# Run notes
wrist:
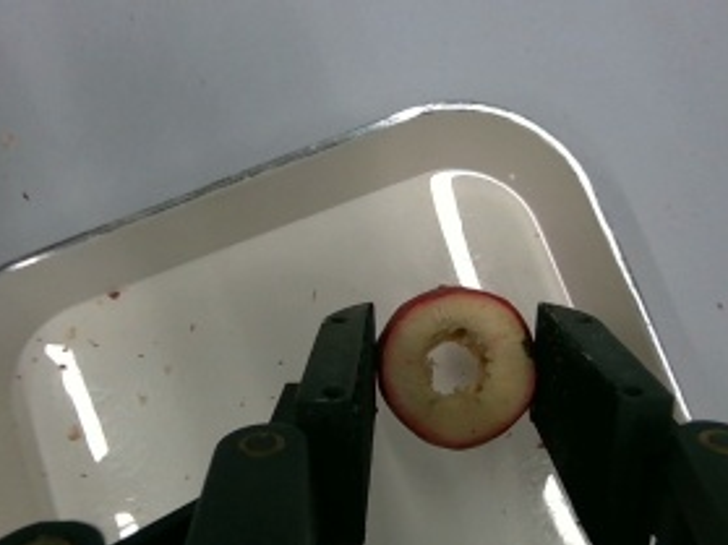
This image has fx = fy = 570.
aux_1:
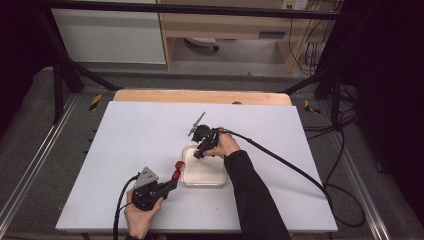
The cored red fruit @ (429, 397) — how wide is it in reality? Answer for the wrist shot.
The width across the cored red fruit @ (429, 397) works out to 2.3 centimetres.
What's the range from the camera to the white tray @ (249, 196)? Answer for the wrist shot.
The camera is separated from the white tray @ (249, 196) by 12.5 centimetres.
